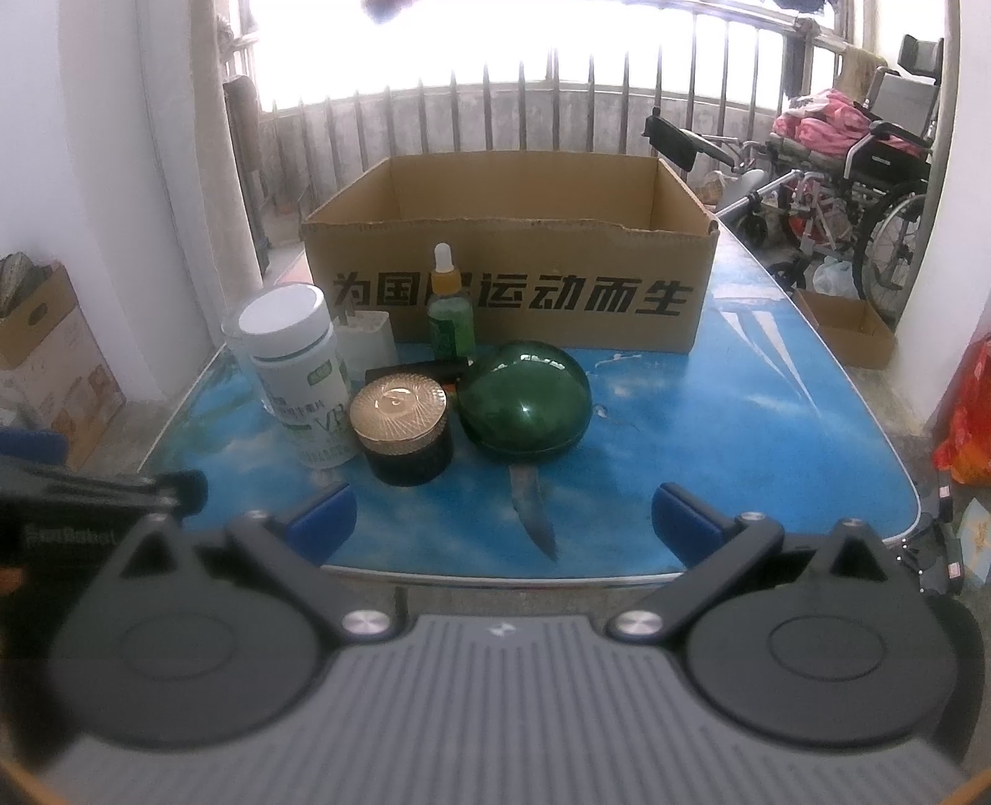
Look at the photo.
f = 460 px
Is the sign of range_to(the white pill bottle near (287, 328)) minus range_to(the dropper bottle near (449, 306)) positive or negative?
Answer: negative
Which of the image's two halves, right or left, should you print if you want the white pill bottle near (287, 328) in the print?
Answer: left
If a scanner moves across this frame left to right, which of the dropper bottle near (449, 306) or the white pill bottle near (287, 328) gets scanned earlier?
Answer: the white pill bottle
